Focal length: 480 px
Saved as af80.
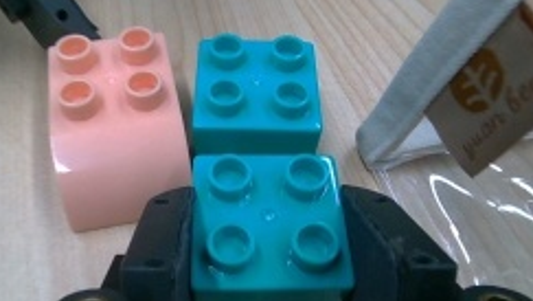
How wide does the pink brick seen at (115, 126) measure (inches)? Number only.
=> 1.2
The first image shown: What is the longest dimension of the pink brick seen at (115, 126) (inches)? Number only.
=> 2.0
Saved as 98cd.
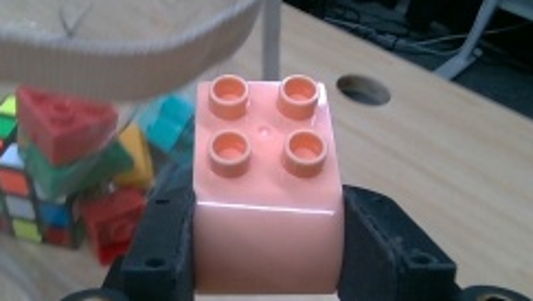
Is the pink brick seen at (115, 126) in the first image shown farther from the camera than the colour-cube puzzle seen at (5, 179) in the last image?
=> no
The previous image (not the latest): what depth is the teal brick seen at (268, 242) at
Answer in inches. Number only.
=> 3.3
